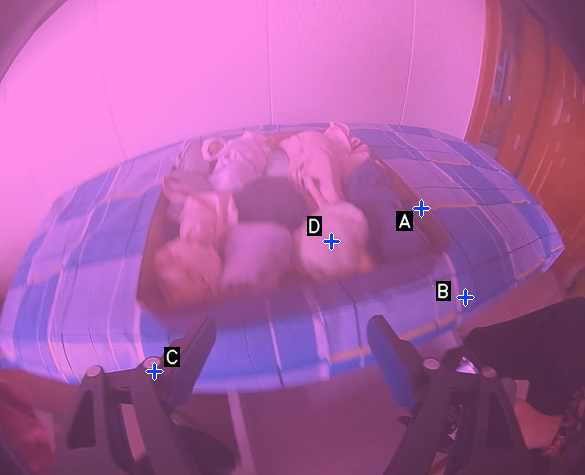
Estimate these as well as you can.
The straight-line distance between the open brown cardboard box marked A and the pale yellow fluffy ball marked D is 11.7 cm.
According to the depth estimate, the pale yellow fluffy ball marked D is 18.6 cm from the camera.
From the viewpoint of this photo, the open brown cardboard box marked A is 21.2 cm away.
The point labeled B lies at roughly 21.4 cm from the camera.
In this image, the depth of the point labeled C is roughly 6.6 cm.
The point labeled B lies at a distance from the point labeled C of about 30.7 cm.
